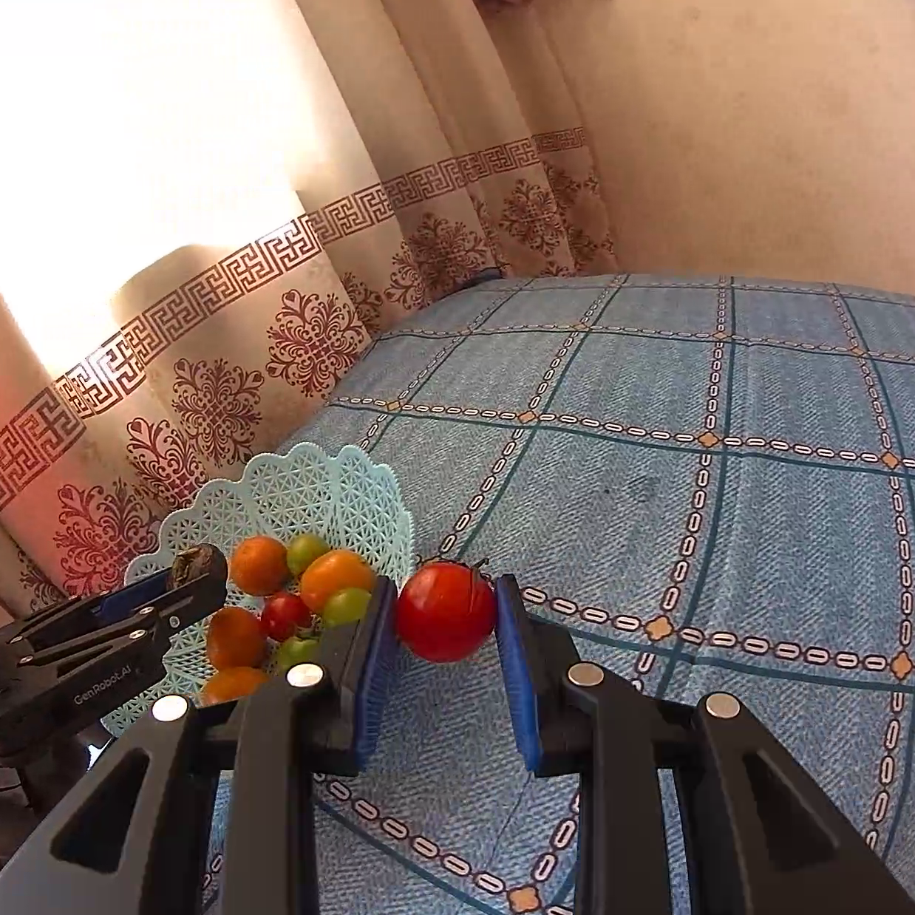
Query: What distance is the glossy red round tomato from the camera at? No need to be exact.
Result: 4 inches
Query: What would you say the width of the glossy red round tomato is? No need to be exact.
Result: 1 inch
Query: Not the pixel distance, the real one: how far is the glossy red round tomato at (446, 613) from the blue checked bedspread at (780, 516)? No need to be exact.
Result: 8 inches
Query: What depth would a depth sensor at the camera report for the blue checked bedspread? No need to be exact.
Result: 8 inches
